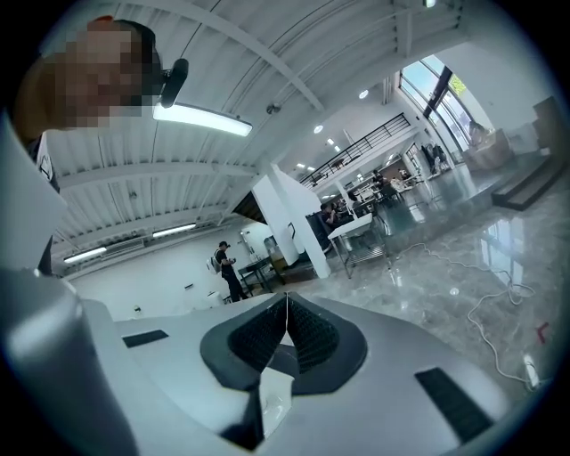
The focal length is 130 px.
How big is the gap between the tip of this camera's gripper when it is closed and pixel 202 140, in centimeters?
229.1

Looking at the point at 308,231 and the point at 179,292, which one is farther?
the point at 179,292

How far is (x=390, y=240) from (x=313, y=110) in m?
2.55

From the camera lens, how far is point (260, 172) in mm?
2839

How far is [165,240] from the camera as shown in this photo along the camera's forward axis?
3265 mm

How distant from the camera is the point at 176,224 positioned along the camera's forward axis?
3.13 metres

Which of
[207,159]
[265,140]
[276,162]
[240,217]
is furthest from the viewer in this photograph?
[240,217]

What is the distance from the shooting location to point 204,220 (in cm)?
374.6

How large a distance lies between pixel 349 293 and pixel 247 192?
316.5cm

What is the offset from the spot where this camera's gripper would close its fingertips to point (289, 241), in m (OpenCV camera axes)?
(0.113, 0.326, 3.294)

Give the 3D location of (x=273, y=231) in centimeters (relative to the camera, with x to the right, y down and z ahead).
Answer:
(-28.8, 10.2, 325.7)

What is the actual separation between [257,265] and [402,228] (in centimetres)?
298.3

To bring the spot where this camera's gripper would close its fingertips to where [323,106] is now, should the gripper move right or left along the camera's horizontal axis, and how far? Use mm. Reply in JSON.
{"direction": "right", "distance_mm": 649}

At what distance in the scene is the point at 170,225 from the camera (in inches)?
118.33

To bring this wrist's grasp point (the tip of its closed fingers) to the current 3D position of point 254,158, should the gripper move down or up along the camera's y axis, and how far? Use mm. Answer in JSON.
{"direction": "up", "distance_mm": 1492}

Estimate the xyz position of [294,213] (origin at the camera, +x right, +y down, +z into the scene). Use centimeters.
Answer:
(16.8, -26.6, 260.9)

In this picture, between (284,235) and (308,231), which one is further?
(284,235)

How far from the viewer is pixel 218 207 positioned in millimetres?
3635

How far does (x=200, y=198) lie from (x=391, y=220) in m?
4.50

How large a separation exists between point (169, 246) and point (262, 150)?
12.789ft

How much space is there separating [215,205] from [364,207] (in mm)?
3854

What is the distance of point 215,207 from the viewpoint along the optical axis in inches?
140.73

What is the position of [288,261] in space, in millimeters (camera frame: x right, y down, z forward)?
(58, 839, 3210)

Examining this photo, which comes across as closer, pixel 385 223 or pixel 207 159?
pixel 207 159

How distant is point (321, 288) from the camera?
7.144 ft

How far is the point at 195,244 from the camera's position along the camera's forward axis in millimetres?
3919

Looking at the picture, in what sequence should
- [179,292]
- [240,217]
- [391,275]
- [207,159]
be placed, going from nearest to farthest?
[391,275] → [207,159] → [179,292] → [240,217]
